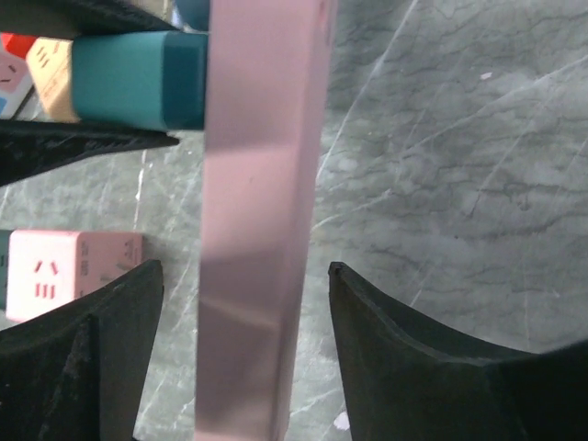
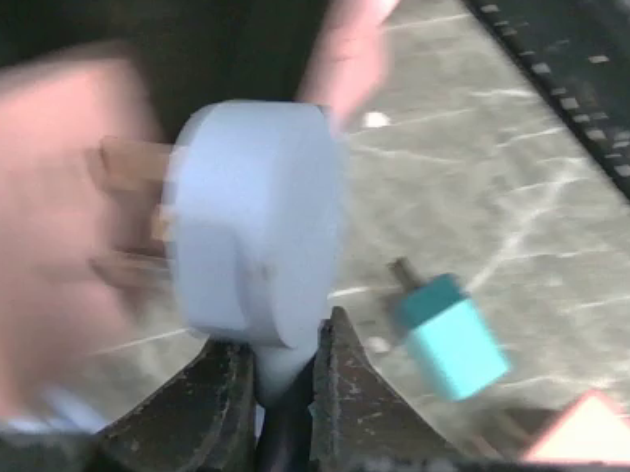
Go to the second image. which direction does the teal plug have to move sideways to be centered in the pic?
Left
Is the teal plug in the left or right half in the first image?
Left
